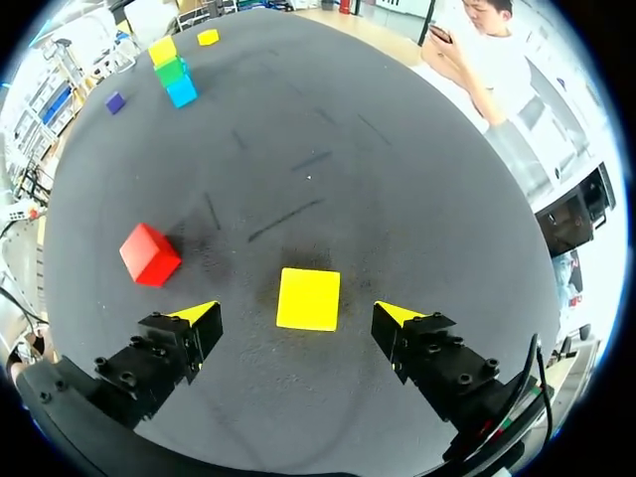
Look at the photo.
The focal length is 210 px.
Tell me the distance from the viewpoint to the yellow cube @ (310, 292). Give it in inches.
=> 3.9 inches or so.
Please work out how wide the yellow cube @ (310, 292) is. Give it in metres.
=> Best guess: 0.029 metres.
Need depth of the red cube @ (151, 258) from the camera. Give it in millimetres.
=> I'd estimate 103 millimetres.
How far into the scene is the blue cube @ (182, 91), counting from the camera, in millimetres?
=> The camera is 179 millimetres from the blue cube @ (182, 91).
